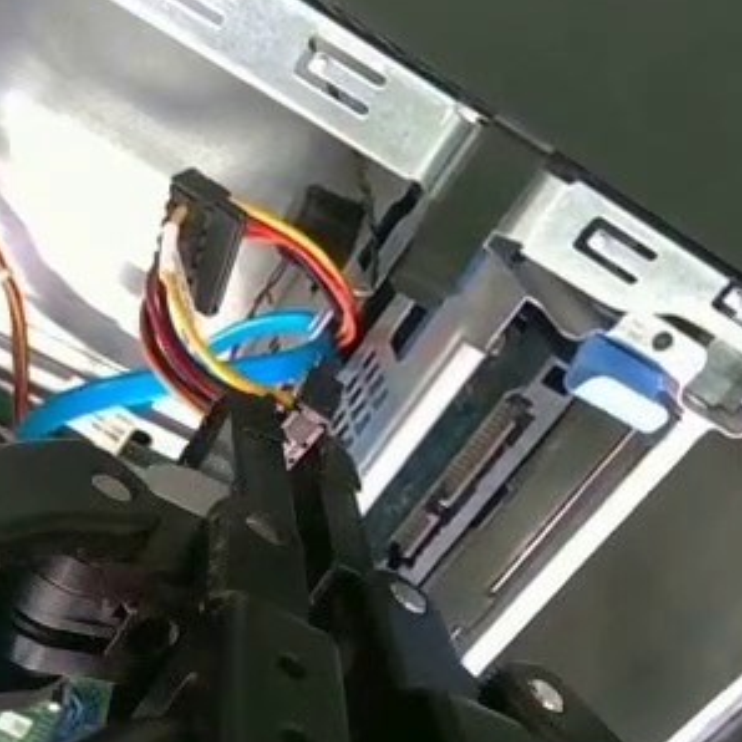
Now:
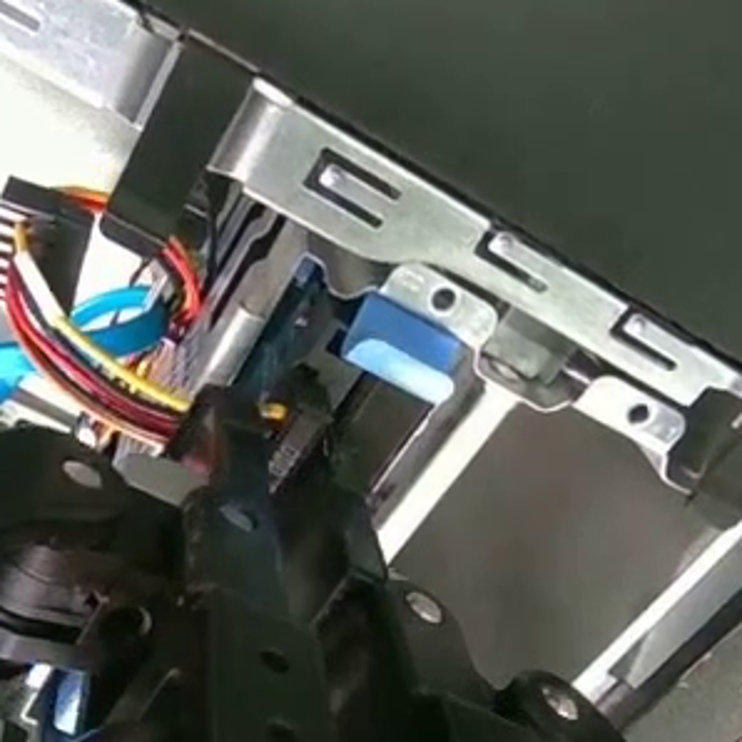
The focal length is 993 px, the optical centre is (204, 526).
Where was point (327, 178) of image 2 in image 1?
[594, 241]
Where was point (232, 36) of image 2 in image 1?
[541, 125]
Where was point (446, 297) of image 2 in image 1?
[665, 339]
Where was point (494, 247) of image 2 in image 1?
[728, 301]
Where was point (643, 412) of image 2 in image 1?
out of view
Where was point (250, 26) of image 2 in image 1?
[557, 117]
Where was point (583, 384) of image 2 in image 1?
out of view
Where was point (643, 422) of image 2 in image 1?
out of view
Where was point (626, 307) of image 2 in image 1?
out of view
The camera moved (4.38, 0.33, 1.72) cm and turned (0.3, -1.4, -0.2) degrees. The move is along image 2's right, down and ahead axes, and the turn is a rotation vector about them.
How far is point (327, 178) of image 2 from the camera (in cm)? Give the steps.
Same point in image 1: (594, 241)
Lens distortion: small
Without the rotation = (594, 241) rotated by (-0.3, 1.4, 0.2) degrees = (623, 245)
Disparity in x = 623 - 327 = 296 px
Pixels from centre = 623 - 204 = 419 px
Depth = (focal length × move right - pixels from centre × move ahead) / disparity = (993 × 4.38 - 419 × 1.72) / 296 = (4349.34 - 720.68) / 296 = 3628.66 / 296 = 12.3 cm
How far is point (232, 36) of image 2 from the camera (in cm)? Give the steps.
Same point in image 1: (541, 125)
Lens distortion: small
Without the rotation = (541, 125) rotated by (-0.3, 1.4, 0.2) degrees = (569, 129)
Disparity in x = 569 - 232 = 337 px
Pixels from centre = 569 - 204 = 365 px
Depth = (focal length × move right - pixels from centre × move ahead) / disparity = (993 × 4.38 - 365 × 1.72) / 337 = (4349.34 - 627.8) / 337 = 3721.54 / 337 = 11.0 cm
